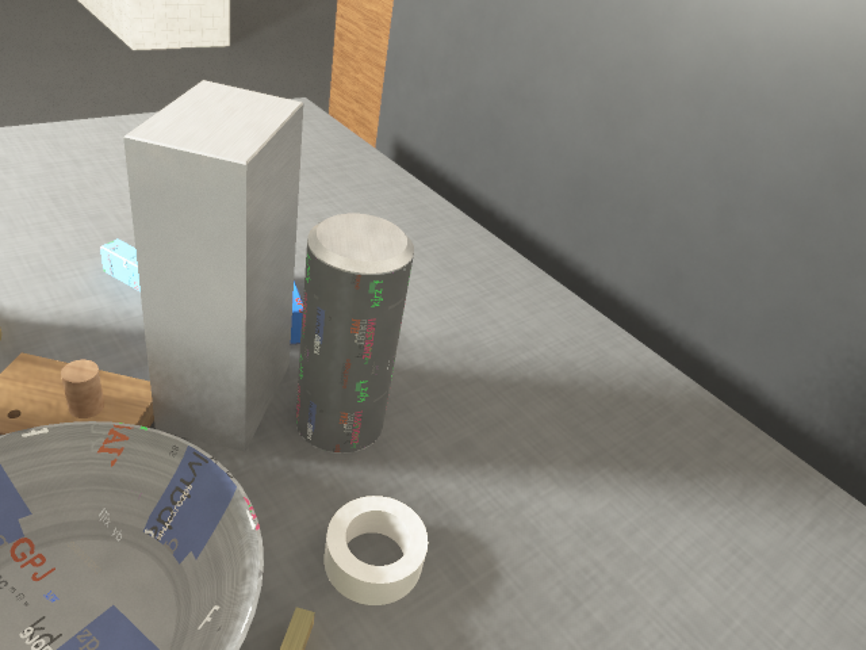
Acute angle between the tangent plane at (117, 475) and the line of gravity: 41°
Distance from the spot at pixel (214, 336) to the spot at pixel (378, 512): 12 cm
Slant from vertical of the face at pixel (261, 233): 0°
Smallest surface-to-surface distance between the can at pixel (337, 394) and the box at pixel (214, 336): 2 cm
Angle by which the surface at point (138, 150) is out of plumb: 0°
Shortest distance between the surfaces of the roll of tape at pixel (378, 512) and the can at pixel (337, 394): 4 cm
